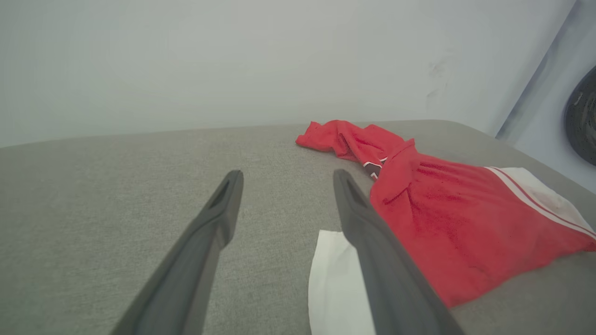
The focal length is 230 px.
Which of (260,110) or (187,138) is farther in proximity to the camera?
(260,110)

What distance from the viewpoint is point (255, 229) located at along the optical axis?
0.788 feet

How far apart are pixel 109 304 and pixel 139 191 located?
13.2 cm

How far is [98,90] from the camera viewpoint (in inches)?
19.92

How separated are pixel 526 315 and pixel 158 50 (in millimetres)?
725

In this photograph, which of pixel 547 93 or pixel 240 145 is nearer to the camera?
pixel 240 145

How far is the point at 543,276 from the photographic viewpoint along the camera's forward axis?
23.4 cm

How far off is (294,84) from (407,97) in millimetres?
409

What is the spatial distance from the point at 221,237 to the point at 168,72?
22.74 inches

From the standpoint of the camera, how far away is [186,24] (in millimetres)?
491

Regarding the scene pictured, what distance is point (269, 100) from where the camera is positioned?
2.096 ft

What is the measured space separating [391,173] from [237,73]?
460mm

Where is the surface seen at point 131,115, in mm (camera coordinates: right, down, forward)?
(-410, -111, 555)

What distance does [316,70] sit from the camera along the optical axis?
2.078 ft

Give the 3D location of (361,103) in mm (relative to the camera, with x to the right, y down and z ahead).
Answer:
(209, -184, 735)

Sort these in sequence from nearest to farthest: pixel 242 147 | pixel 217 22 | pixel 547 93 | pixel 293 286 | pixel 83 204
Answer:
1. pixel 293 286
2. pixel 83 204
3. pixel 242 147
4. pixel 217 22
5. pixel 547 93

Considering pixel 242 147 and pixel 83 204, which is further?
pixel 242 147

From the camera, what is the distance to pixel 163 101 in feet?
1.837

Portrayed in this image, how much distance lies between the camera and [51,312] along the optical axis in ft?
0.520

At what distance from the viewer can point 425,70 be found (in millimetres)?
741

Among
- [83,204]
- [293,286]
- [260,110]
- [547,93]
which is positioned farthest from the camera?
[547,93]

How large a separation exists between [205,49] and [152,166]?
0.344 metres

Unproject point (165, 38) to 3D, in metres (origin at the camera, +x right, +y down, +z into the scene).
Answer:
(-0.288, -0.270, 0.493)
